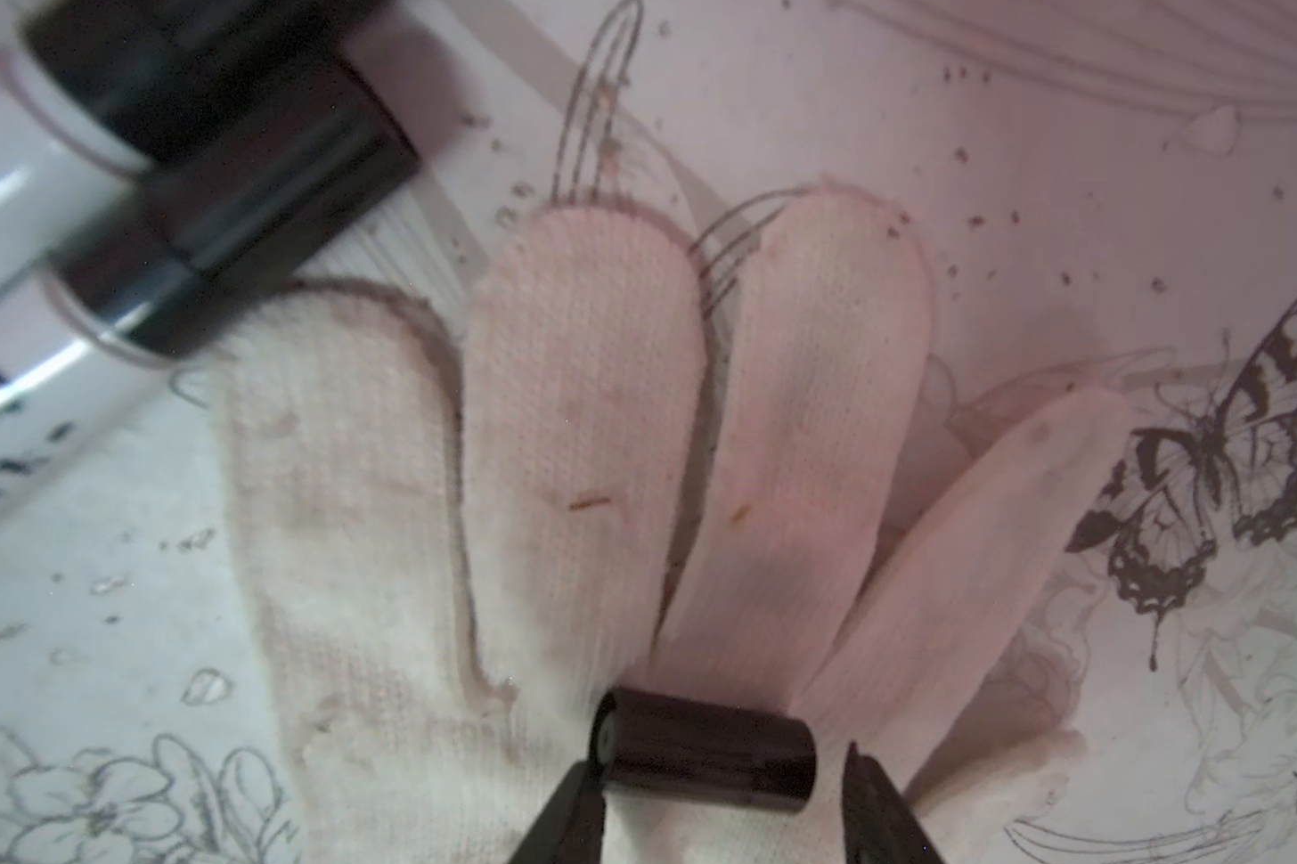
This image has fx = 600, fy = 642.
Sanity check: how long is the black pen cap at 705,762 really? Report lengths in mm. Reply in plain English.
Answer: Measured end to end, the black pen cap at 705,762 is approximately 35 millimetres.
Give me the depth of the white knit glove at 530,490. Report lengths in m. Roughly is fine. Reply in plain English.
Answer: The white knit glove at 530,490 has a depth from the camera of 0.09 metres.
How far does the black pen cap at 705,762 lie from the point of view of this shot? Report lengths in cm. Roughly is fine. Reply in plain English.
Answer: Seen from the camera, the black pen cap at 705,762 lies at a depth of 9 centimetres.
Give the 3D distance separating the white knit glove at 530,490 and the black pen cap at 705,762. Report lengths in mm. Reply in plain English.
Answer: A straight line from the white knit glove at 530,490 to the black pen cap at 705,762 would be 45 millimetres long.
